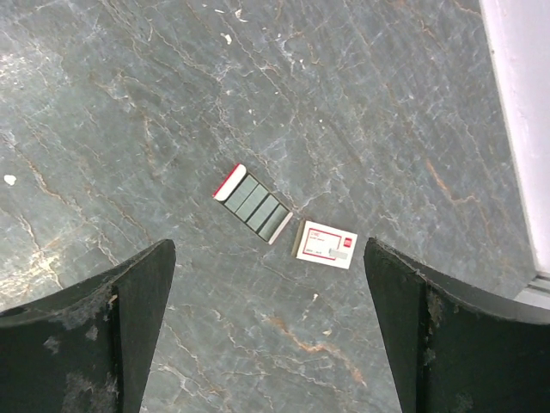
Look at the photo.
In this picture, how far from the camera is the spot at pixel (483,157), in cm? 46.5 cm, roughly.
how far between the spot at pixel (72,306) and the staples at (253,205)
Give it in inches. It's about 9.3 in.
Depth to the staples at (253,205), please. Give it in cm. 31.4 cm.
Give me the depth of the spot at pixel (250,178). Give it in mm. Approximately 308 mm.
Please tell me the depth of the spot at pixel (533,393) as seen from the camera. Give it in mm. Somewhere near 59 mm.
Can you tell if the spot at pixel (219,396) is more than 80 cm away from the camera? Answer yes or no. no
